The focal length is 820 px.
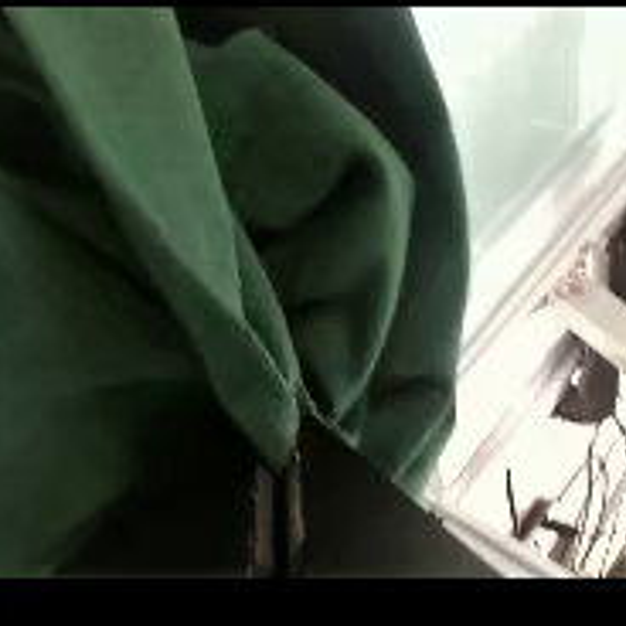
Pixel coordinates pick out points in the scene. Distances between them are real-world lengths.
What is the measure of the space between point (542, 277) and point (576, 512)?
1.445ft

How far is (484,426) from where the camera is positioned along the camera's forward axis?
55.6cm

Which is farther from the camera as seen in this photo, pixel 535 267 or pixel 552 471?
pixel 552 471

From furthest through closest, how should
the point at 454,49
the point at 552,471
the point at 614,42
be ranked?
1. the point at 552,471
2. the point at 614,42
3. the point at 454,49

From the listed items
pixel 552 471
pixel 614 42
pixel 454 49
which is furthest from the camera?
pixel 552 471

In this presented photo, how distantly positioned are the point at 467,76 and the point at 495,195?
0.279 ft

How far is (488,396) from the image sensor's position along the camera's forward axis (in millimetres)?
535

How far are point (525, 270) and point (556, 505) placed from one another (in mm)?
365

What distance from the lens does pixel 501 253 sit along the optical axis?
468 mm

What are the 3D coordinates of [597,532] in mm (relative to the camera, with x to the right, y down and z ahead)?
(339, 262, 989)

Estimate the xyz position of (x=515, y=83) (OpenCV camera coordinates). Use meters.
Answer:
(0.098, -0.111, 0.398)

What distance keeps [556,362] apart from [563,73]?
0.810ft

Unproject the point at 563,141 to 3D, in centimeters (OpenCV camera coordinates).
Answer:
(14.2, -9.8, 46.8)

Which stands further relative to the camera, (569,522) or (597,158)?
(569,522)

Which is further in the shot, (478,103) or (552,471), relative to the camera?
(552,471)

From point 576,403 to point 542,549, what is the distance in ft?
0.746

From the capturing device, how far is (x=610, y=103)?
49.7 centimetres

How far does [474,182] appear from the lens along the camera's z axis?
0.408m

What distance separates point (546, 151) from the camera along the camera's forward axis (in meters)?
0.457

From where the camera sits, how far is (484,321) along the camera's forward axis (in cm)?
48.9

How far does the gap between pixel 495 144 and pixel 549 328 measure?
7.91 inches

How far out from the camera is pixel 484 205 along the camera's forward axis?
0.427 m

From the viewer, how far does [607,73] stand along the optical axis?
18.70 inches
